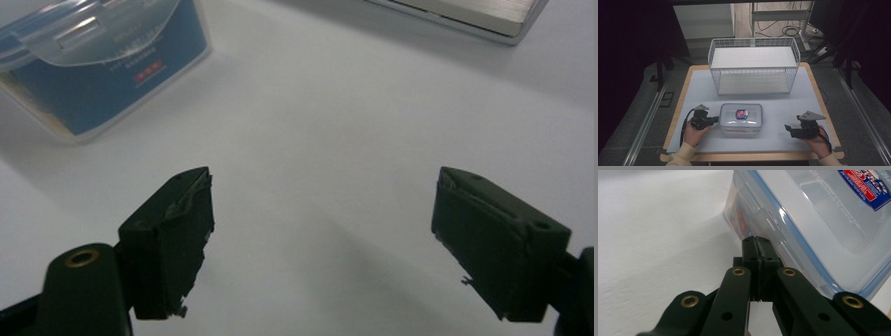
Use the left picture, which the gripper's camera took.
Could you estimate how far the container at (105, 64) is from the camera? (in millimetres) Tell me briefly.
Seen from the camera, the container at (105, 64) lies at a depth of 168 millimetres.
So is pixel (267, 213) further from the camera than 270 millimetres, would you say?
No
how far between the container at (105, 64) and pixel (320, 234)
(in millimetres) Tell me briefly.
The distance of the container at (105, 64) from pixel (320, 234) is about 149 millimetres.
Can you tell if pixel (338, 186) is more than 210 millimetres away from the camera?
No
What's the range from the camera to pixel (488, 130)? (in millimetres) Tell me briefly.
The depth of pixel (488, 130) is 174 millimetres.
